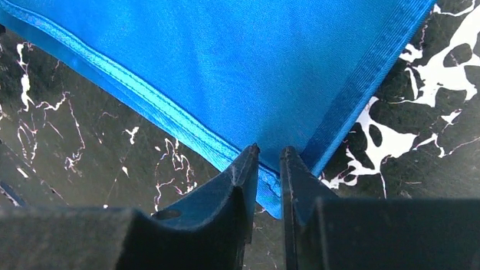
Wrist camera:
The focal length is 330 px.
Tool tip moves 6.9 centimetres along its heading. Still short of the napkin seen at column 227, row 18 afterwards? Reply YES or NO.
NO
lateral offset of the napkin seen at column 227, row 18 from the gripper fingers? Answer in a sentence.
To be in line with the napkin seen at column 227, row 18, the fingertips should slide 0.016 metres to the left.
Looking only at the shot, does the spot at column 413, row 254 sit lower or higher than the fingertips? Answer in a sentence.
The spot at column 413, row 254 is lower in the shot.
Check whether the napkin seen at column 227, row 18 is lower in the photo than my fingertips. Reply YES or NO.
NO.
